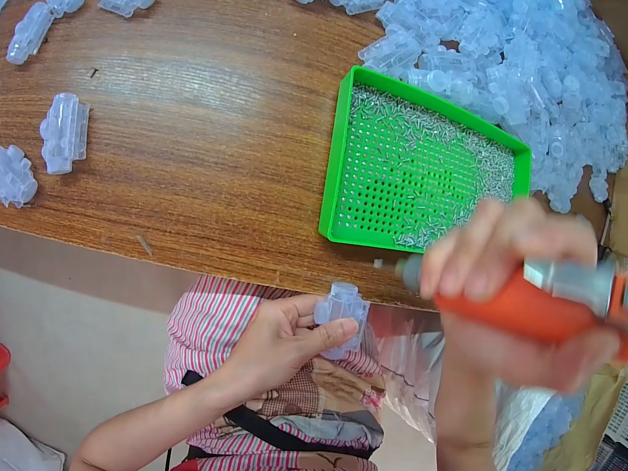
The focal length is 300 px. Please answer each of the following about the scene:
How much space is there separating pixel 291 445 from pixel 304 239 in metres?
0.240

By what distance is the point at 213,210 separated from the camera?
243mm

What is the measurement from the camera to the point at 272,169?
0.253 m

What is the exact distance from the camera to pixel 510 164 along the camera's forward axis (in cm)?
31.0

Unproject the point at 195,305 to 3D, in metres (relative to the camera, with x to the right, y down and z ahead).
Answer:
(-0.146, 0.085, 0.347)

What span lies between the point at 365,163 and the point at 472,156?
0.133 meters

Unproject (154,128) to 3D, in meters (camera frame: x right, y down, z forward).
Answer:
(-0.133, -0.092, 0.219)

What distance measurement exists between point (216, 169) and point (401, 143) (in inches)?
6.63

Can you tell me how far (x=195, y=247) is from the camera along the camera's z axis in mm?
242

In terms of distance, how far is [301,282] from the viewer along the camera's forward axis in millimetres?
271

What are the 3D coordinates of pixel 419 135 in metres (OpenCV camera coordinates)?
(0.103, -0.098, 0.271)

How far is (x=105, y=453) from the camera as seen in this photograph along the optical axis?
0.600 feet

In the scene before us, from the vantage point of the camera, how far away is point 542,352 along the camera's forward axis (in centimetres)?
9.7

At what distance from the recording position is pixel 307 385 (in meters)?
0.340

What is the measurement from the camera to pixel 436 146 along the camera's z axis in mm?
279

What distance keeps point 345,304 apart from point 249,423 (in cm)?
19.2
